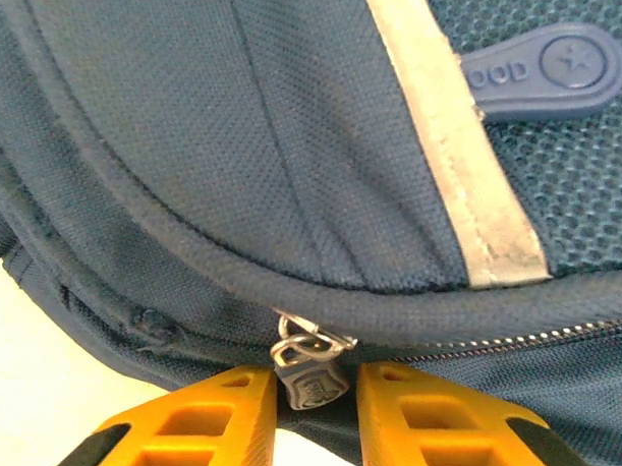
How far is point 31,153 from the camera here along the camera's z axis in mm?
80

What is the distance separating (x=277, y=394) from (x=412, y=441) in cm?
4.0

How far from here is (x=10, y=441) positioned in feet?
0.476

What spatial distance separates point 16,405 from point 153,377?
0.077 m

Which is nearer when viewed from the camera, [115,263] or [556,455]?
[556,455]

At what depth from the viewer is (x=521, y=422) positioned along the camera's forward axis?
6.2 cm

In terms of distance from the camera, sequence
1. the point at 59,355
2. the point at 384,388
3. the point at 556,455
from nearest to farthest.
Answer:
the point at 556,455 < the point at 384,388 < the point at 59,355

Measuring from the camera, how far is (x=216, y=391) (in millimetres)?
75

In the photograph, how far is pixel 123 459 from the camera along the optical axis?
5.6 cm

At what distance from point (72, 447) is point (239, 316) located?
0.359 ft

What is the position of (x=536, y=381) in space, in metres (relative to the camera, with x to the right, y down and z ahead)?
(0.044, 0.029, 0.076)

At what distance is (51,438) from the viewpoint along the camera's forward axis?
0.471 feet

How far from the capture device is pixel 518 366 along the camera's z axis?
0.253ft

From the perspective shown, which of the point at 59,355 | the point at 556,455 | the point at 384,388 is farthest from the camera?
the point at 59,355

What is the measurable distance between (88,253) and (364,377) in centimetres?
6.4

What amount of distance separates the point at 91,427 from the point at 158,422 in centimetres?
10.2

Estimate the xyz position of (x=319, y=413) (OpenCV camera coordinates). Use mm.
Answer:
(2, 44, 96)

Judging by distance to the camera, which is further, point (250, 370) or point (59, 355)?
point (59, 355)

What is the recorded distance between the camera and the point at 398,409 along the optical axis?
0.223ft

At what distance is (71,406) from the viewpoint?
0.474 ft

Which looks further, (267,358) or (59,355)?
(59,355)

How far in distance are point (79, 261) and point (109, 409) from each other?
83mm

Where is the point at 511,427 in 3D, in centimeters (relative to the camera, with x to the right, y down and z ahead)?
(3.1, 3.0, 6.1)
